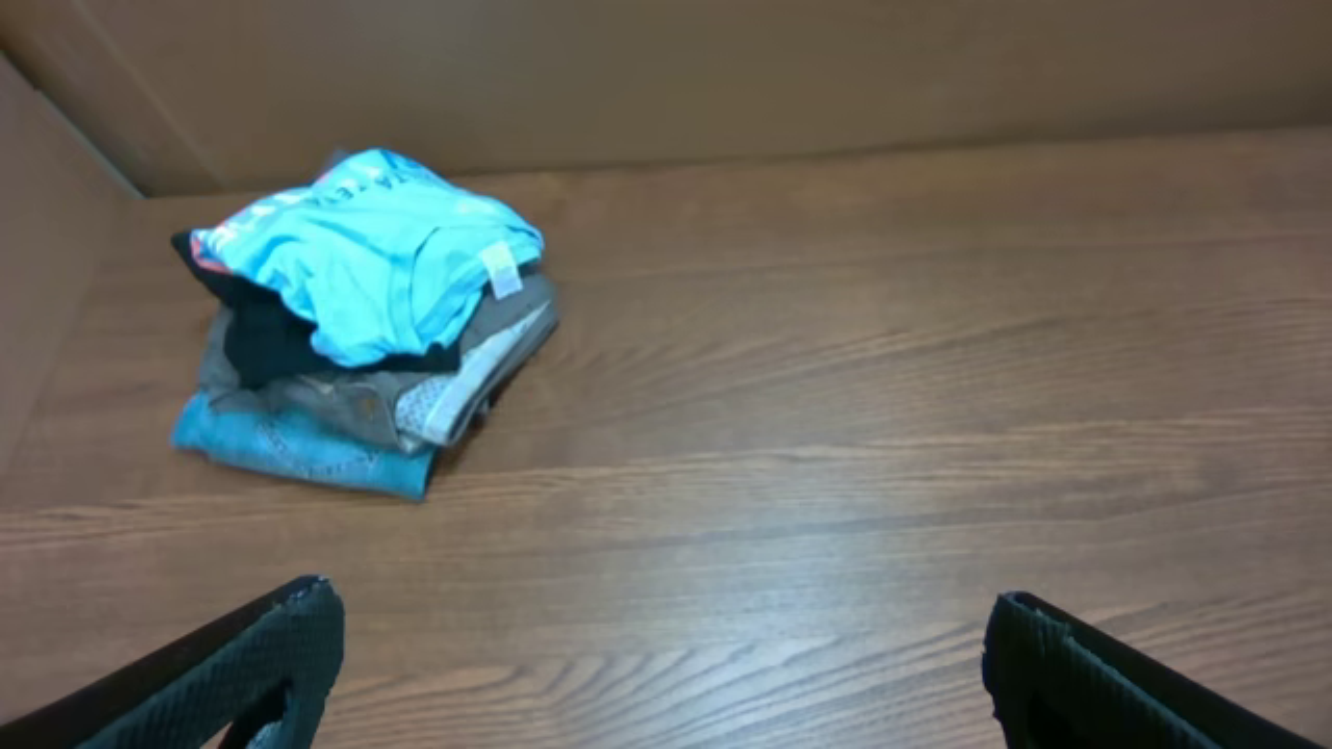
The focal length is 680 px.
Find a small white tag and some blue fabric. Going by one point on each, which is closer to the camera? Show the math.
Small white tag: at (502, 269), depth ~ 59.6 cm
Blue fabric: at (363, 242), depth ~ 53.3 cm
Depths: 53.3 < 59.6
Answer: blue fabric
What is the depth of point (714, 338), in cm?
67.3
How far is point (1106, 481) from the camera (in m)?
0.597
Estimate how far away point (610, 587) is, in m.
0.550
